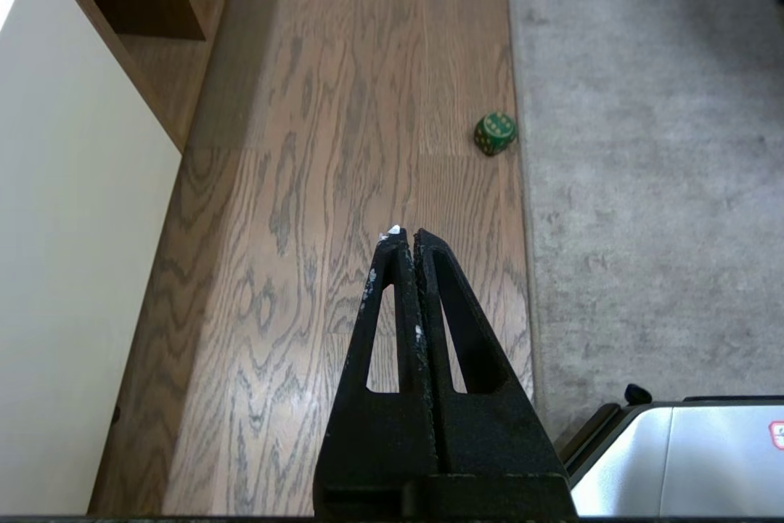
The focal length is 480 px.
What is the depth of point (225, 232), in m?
0.738
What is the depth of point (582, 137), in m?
0.777
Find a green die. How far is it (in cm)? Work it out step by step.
Location: (494, 134)
Edge pixels: (480, 118), (508, 146)
Span in pixels = √((508 - 480)² + (146 - 118)²) = 40 px
Physical span ≈ 6.1 cm
Distance = focal length × physical span / span in pixels = 480 × 6.1 / 40 = 73.2 cm
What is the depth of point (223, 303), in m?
0.701
